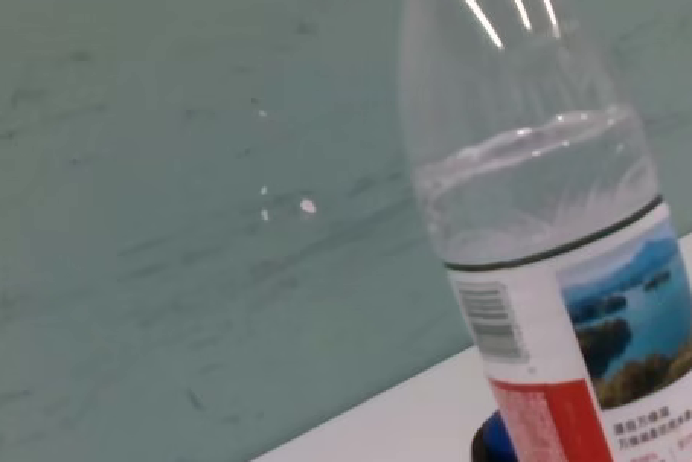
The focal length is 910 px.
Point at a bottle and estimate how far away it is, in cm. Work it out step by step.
Pixel: (544, 211)
Opposite edges: (459, 301), (674, 232)
Span in the image = √((674 − 459)² + (301 − 232)²) = 226 px
Physical span ≈ 5.9 cm
Distance = focal length × physical span / span in the image = 910 × 5.9 / 226 = 23.8 cm
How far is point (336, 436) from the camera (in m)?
0.523
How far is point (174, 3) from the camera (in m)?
0.486
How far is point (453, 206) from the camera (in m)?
0.247
